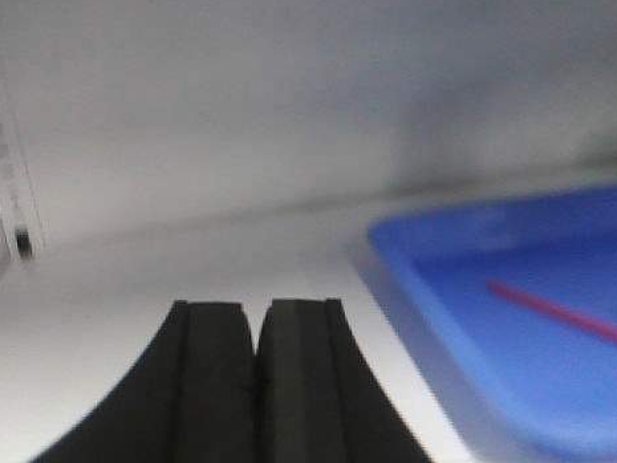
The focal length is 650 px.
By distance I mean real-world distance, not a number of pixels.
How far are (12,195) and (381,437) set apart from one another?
22.04 inches

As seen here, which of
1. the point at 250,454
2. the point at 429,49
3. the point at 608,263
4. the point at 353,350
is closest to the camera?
the point at 250,454

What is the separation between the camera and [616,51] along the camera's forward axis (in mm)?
638

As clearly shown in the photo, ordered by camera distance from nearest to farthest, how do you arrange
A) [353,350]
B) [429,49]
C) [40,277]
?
[353,350] < [40,277] < [429,49]

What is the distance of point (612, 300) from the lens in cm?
41.9

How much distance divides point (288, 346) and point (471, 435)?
0.25m

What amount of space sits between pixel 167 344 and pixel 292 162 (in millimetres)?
521

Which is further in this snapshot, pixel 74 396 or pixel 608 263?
pixel 608 263

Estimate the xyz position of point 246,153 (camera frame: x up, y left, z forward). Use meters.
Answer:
(0.072, 0.058, 0.601)

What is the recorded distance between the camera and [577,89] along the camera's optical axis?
64.4 centimetres

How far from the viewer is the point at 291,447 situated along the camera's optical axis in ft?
0.26

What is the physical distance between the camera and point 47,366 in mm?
410

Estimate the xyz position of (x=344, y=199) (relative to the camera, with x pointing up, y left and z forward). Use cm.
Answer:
(3.1, -3.4, 63.6)

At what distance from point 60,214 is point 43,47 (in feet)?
0.49

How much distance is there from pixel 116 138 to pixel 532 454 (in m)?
0.42

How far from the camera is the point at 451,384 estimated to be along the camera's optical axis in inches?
14.06

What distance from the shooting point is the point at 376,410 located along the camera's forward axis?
0.09m

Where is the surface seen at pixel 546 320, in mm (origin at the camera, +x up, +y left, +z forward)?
(-51, -138, 404)

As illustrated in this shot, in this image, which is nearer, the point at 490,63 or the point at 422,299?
the point at 422,299

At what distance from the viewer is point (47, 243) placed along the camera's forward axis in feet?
1.94

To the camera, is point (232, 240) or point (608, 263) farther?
point (232, 240)

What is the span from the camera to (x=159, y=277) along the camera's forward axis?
0.51m

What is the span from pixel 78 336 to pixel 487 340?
26.2 cm
